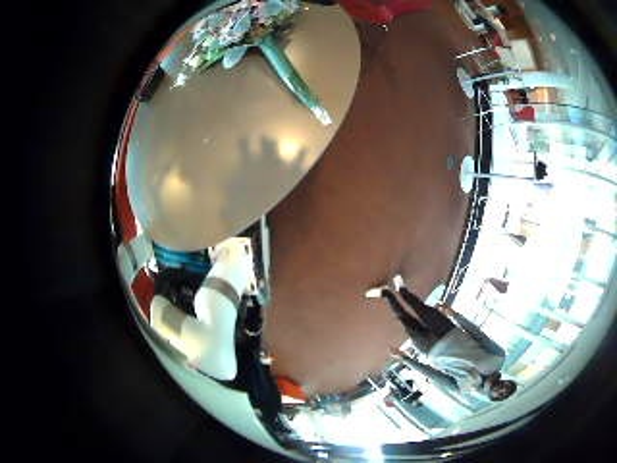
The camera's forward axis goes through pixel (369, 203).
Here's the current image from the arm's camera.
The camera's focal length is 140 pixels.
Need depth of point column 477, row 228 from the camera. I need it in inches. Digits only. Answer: 82.2
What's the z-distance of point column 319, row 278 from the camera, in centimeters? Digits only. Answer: 111.8
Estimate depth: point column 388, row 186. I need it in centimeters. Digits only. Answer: 130.1
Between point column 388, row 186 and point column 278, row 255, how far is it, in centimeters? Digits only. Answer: 107.7
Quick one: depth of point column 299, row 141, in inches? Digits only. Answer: 10.5
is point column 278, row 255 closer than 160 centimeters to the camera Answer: Yes.
